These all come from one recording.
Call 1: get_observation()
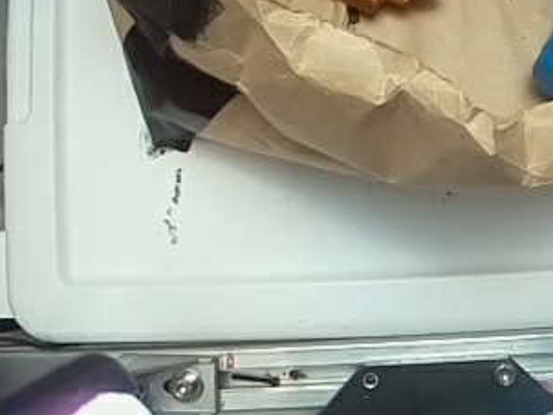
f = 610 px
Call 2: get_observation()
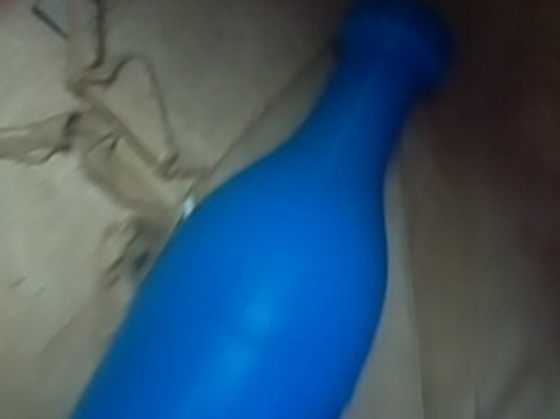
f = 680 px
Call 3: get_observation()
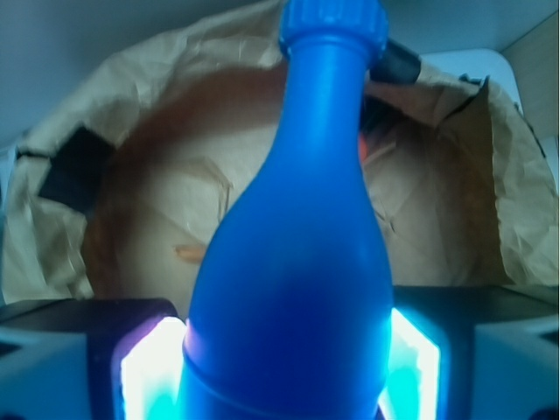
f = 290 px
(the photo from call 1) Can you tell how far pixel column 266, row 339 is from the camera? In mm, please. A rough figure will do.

approximately 283 mm

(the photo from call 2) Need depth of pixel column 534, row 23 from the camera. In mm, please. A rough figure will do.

approximately 108 mm

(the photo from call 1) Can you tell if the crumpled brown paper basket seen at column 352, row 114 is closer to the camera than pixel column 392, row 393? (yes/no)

yes

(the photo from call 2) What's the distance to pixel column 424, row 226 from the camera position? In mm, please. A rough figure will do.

approximately 105 mm

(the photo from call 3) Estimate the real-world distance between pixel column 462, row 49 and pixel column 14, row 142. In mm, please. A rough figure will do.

approximately 354 mm

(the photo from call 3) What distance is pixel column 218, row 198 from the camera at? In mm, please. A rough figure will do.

approximately 212 mm

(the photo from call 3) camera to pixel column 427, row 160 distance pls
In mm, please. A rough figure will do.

approximately 196 mm

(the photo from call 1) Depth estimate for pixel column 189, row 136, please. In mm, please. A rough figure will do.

approximately 293 mm

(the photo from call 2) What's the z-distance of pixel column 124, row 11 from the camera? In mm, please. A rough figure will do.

approximately 99 mm

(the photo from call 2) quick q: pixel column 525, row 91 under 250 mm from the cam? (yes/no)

yes

